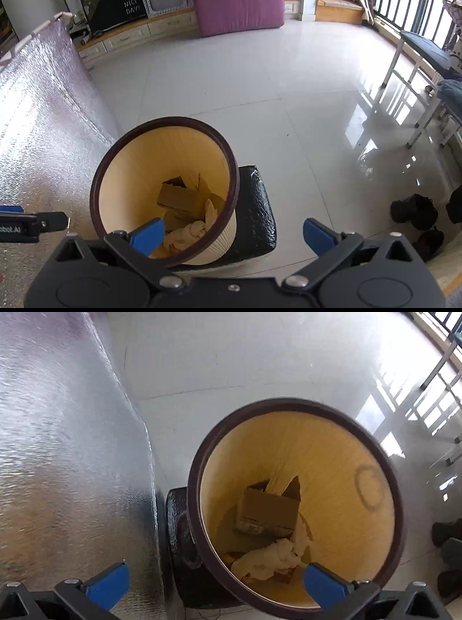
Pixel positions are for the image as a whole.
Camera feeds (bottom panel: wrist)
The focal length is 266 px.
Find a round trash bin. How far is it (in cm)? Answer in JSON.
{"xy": [295, 506], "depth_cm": 39.6}
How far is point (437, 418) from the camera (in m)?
0.977
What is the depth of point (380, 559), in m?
0.254
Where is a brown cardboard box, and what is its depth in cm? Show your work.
Pixel: (267, 511)
Edge pixels: (238, 501), (298, 508)
Apparent span = sqrt((298 - 238)^2 + (508 - 501)^2) = 60 px
True span: about 9.4 cm
Distance = focal length * true span / apparent span = 266 * 9.4 / 60 = 41.7 cm
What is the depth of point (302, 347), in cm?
107.7
